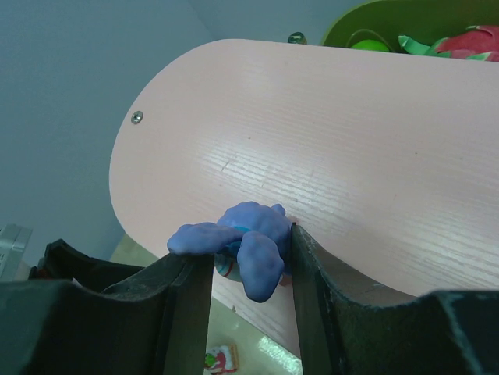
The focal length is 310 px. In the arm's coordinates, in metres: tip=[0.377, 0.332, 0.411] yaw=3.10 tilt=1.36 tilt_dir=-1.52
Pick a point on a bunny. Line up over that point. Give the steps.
Bunny: at (249, 234)
Spot straight below the gripper: (252, 229)
Offset right in the picture ≈ 0.008 m
Offset up in the picture ≈ -0.010 m
Picture right, in the arm's axes = (cos(yaw), sin(yaw)) = (cos(3.10), sin(3.10)) = (-0.999, 0.042)
Picture up, in the arm's axes = (-sin(yaw), cos(yaw)) = (-0.042, -0.999)
Move = offset right × picture right + offset up × picture up = 0.008 × (-0.999, 0.042) + (-0.010) × (-0.042, -0.999) = (-0.008, 0.010) m
New position = tip + move = (0.377, 0.332) + (-0.008, 0.010) = (0.369, 0.342) m
Length of the move = √((-0.008)² + 0.010²) = 0.013 m
Already lined up (within 0.02 m)? 0.013 < 0.02, so yes
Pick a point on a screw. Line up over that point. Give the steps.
Screw: at (136, 117)
Spot straight below the gripper: (252, 229)
Offset right in the picture ≈ -0.124 m
Offset up in the picture ≈ 0.130 m
Picture right, in the arm's axes = (cos(yaw), sin(yaw)) = (cos(3.10), sin(3.10)) = (-0.999, 0.042)
Picture up, in the arm's axes = (-sin(yaw), cos(yaw)) = (-0.042, -0.999)
Move = offset right × picture right + offset up × picture up = -0.124 × (-0.999, 0.042) + 0.130 × (-0.042, -0.999) = (0.118, -0.135) m
New position = tip + move = (0.377, 0.332) + (0.118, -0.135) = (0.495, 0.197) m
Length of the move = √(0.118² + (-0.135)²) = 0.179 m
Already lined up (within 0.02 m)? 0.179 ≥ 0.02, so no
